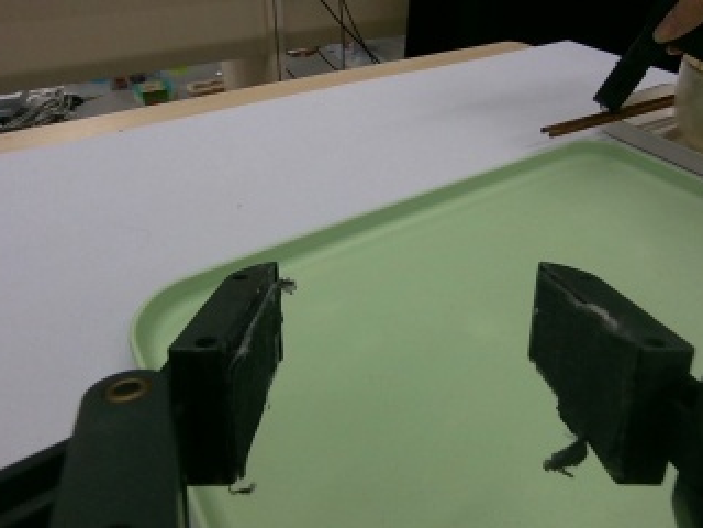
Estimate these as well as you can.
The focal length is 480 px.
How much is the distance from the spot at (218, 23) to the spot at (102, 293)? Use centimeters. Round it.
144 cm.

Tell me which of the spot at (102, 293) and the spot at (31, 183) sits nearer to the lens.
The spot at (102, 293).

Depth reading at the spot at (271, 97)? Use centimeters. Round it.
51 cm.

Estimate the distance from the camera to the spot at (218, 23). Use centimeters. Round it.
146 cm.

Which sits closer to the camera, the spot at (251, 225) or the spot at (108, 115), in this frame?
The spot at (251, 225).

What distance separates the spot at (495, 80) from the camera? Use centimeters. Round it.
52 cm.

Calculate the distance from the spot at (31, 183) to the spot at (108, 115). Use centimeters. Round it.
17 cm.

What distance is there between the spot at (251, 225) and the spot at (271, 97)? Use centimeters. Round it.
25 cm.

